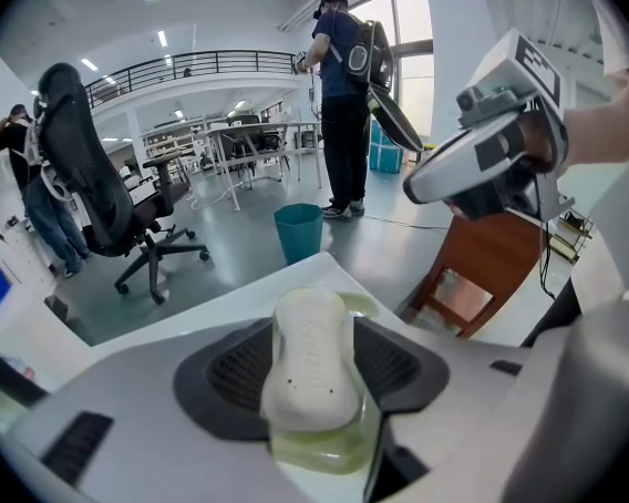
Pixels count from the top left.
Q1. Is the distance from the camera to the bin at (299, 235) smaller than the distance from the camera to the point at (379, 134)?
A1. yes

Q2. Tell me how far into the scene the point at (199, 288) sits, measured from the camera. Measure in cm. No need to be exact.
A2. 74

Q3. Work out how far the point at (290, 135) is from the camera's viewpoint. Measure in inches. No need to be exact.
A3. 195

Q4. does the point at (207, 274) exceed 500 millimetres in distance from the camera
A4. yes

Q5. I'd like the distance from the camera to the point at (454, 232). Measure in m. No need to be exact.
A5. 0.56

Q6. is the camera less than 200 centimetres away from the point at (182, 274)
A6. yes

